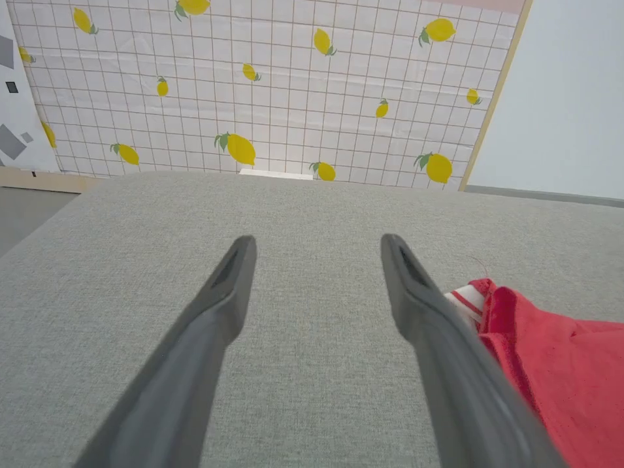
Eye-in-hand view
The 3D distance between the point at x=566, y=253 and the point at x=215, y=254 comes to 36.1 centimetres.
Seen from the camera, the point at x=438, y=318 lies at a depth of 7.8 centimetres.
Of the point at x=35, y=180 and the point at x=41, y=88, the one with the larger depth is the point at x=35, y=180.
